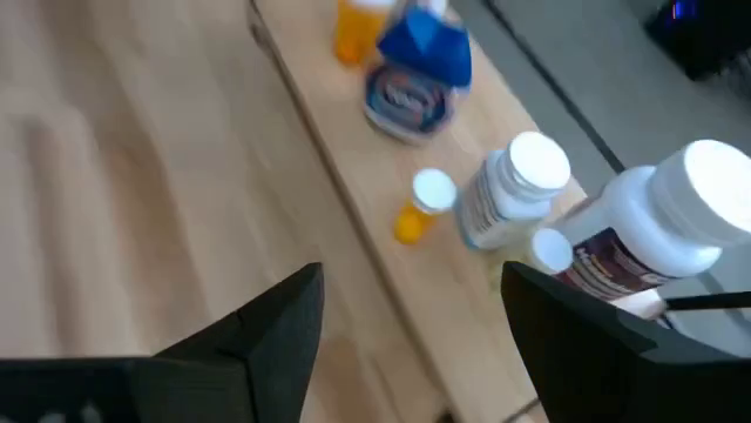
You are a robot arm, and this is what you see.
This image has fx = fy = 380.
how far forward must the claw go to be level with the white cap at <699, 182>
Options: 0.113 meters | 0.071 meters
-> 0.071 meters
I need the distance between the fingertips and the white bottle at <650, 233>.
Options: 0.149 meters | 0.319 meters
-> 0.149 meters
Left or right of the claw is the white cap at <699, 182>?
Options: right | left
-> right
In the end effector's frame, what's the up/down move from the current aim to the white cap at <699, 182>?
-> Up by 0.008 meters
